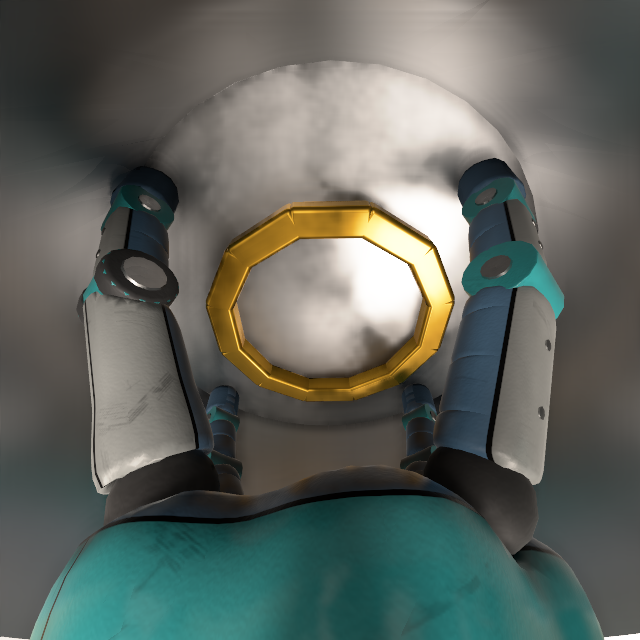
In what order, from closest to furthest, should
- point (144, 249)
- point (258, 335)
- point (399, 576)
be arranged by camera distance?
point (399, 576) → point (144, 249) → point (258, 335)

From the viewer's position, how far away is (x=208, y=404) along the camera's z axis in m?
0.144

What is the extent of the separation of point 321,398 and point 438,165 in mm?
114

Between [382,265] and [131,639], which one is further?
[382,265]

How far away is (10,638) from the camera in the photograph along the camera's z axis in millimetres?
70

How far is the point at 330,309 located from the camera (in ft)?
0.412

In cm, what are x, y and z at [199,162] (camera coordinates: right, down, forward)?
(-3.8, -5.0, 9.0)

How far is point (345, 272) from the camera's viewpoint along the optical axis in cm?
11.5

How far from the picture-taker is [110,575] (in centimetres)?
2.9

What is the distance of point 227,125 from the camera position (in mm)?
85

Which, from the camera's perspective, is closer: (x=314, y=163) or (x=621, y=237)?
(x=621, y=237)

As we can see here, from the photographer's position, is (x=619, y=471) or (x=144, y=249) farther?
(x=619, y=471)

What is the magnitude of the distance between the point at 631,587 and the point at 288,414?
0.142m

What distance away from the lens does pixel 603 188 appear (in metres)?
0.065

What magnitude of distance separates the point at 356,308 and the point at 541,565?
95mm

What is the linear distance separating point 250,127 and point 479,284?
0.078 metres

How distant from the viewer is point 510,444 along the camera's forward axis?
0.041 m

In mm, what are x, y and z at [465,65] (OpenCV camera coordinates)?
(28, -49, 54)

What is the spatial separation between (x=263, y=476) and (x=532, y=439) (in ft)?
0.454

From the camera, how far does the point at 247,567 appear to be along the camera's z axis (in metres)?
0.028

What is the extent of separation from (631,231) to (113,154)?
122 millimetres

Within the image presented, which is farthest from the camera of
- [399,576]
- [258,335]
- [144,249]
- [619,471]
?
[258,335]

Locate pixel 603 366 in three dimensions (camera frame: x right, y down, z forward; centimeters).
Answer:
(9.0, 1.5, 9.0)
